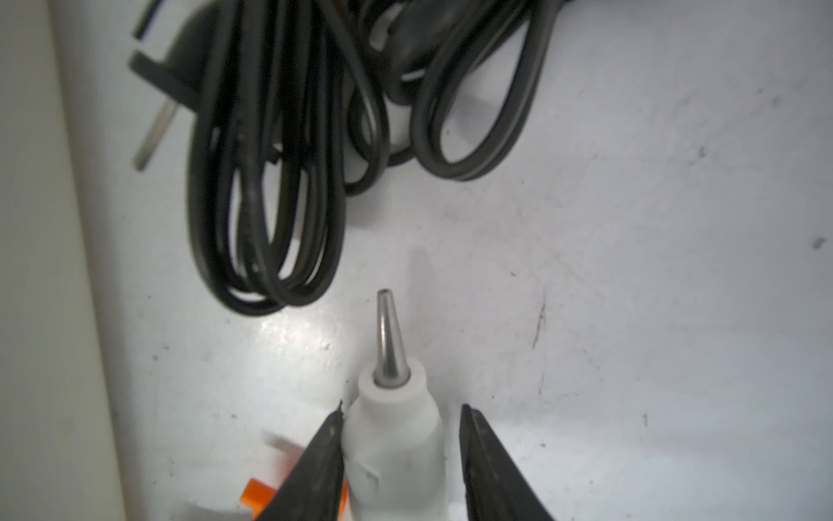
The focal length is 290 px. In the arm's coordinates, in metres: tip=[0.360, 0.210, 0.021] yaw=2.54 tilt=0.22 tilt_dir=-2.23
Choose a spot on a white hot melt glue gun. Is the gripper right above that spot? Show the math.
White hot melt glue gun: at (397, 451)
Going straight down, the gripper lands at: (407, 427)
Error right in the image ≈ -0.003 m
Error up in the image ≈ 0.008 m, after correcting for the viewing angle (in raw pixels, the point is below the landing spot)
Image right, in the arm's axes = (cos(yaw), sin(yaw)) = (cos(2.54), sin(2.54)) = (-0.824, 0.566)
Image up, in the arm's axes = (-sin(yaw), cos(yaw)) = (-0.566, -0.824)
Move = error right * image right + error up * image up = -0.003 * (-0.824, 0.566) + 0.008 * (-0.566, -0.824) = (-0.002, -0.008) m
New position = tip + move = (0.360, 0.210) + (-0.002, -0.008) = (0.358, 0.202) m
Distance to move = sqrt((-0.002)^2 + (-0.008)^2) = 0.008 m
Lined up (within 0.02 m)? 0.008 < 0.02, so yes
